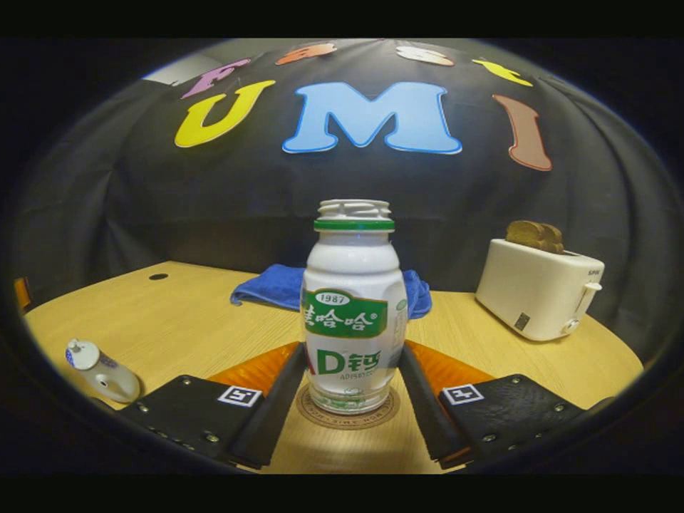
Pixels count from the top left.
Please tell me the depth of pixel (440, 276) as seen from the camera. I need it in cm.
44.4 centimeters

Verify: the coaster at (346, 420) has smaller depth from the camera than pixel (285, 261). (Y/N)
Y

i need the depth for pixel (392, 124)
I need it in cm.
38.8 centimeters

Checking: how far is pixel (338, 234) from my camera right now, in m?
0.106 meters

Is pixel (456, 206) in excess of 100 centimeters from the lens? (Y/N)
N

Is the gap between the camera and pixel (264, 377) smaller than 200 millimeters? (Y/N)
Y

